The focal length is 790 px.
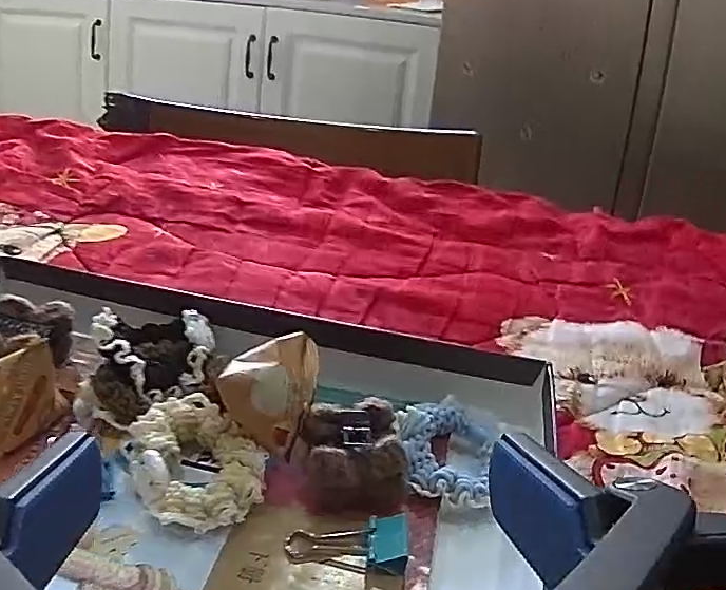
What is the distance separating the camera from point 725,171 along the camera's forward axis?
142.2 cm

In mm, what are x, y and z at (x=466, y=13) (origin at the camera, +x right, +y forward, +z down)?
(204, 1428, -534)

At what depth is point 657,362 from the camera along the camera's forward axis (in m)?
0.474

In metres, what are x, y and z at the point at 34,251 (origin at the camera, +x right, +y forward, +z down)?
(-0.234, 0.527, -0.030)

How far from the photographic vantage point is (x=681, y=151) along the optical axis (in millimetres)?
1430

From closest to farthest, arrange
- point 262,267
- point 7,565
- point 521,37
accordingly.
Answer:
point 7,565
point 262,267
point 521,37

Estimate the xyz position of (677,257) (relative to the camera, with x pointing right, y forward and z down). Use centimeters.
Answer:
(27.2, 64.0, -3.0)

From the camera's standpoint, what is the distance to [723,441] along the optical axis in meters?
0.411

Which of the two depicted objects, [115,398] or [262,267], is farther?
[262,267]

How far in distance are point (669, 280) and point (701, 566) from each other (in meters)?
0.544

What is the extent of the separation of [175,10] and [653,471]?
6.013 feet

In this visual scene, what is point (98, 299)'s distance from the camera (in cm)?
42.8

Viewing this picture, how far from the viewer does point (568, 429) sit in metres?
0.411

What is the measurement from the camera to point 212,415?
1.139 feet

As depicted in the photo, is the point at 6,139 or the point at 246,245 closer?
the point at 246,245

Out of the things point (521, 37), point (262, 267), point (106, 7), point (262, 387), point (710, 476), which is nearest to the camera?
point (262, 387)

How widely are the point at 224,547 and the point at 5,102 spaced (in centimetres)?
217.9

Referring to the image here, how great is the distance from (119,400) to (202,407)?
0.130 ft

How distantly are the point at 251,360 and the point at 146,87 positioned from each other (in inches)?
71.73

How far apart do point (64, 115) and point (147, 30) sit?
0.372 metres

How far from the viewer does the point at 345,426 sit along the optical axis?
0.342m

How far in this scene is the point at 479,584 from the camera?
0.300 meters

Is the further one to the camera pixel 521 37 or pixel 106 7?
pixel 106 7
